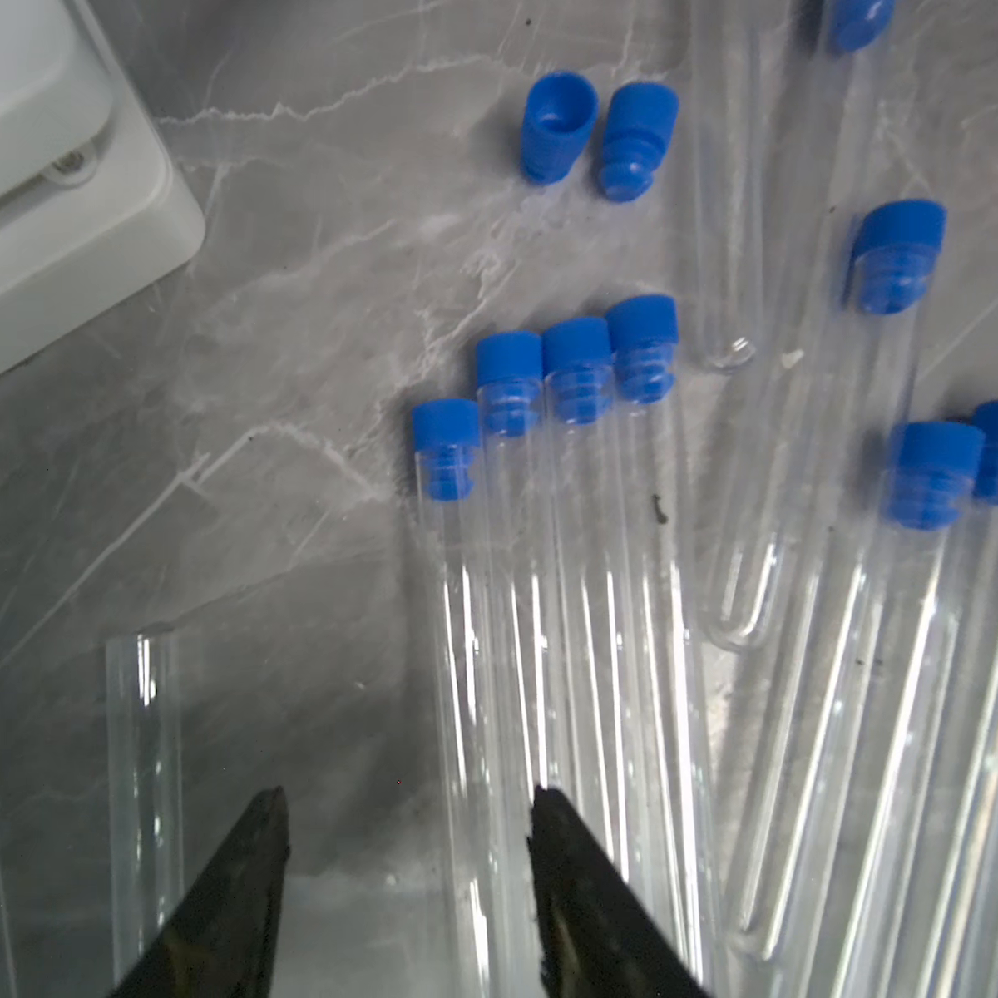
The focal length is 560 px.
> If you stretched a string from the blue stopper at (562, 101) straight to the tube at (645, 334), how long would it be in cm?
Just about 5.7 centimeters.
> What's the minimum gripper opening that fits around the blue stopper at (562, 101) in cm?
It's about 1.6 centimeters across.
